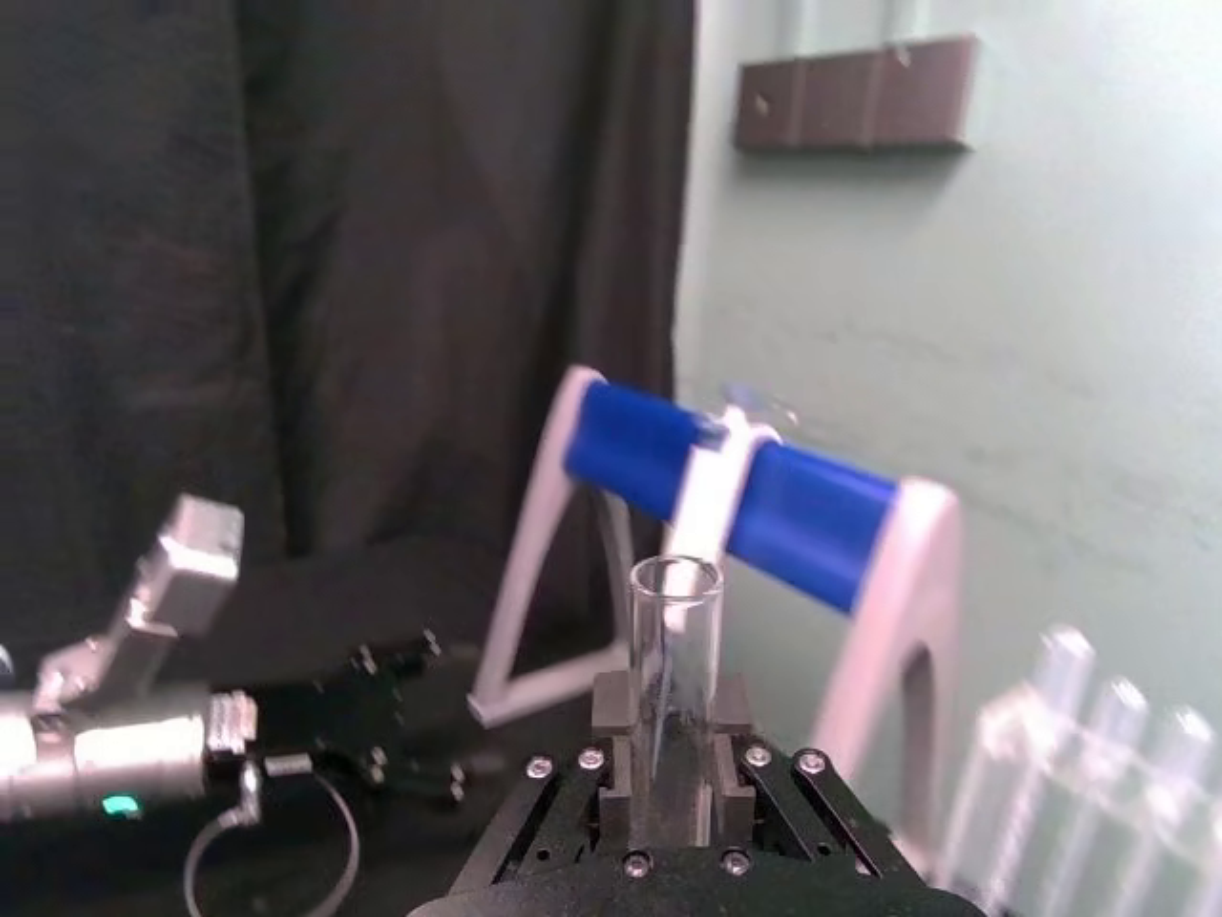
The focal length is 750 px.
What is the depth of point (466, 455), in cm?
87.9
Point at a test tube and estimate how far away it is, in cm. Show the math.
Location: (663, 577)
Opposite edges: (634, 702), (713, 702)
Size in the image = 713 − 634 = 79 px
Physical size ≈ 1.5 cm
Distance from the camera = focal length × physical size ÷ size in the image = 750 × 1.5 ÷ 79 = 14.2 cm
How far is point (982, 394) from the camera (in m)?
0.710
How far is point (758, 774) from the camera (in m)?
0.133
